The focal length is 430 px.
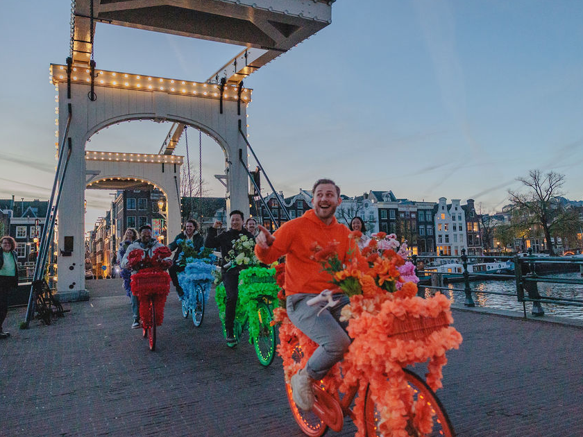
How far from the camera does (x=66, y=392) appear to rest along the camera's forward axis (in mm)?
4332

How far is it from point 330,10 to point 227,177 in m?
5.96

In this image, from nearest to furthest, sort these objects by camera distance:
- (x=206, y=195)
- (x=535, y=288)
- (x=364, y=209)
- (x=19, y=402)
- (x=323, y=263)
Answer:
(x=323, y=263)
(x=19, y=402)
(x=535, y=288)
(x=206, y=195)
(x=364, y=209)

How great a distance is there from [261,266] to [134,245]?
9.88 feet

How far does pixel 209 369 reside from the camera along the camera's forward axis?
16.2 ft

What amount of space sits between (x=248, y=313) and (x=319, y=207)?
9.75 ft

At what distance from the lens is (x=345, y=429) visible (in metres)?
3.22

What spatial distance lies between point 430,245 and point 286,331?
63600 mm

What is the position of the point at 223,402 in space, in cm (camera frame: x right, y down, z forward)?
(-60, 163, 383)

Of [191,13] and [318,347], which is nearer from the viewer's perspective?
[318,347]

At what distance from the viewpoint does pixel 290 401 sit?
11.0ft

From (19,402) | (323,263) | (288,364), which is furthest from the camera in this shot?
(19,402)

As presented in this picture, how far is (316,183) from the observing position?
2.91 meters

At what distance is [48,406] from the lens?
395 centimetres

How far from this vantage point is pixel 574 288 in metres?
22.9

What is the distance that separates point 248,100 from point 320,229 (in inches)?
480

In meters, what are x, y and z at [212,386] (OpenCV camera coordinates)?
(-0.79, 1.68, 4.31)

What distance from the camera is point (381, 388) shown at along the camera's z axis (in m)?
2.11

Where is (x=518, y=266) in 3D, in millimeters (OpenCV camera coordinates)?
(4225, 885, 7846)

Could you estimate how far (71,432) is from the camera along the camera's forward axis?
334 cm

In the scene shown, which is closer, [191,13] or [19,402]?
[19,402]

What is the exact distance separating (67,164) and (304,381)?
11299mm
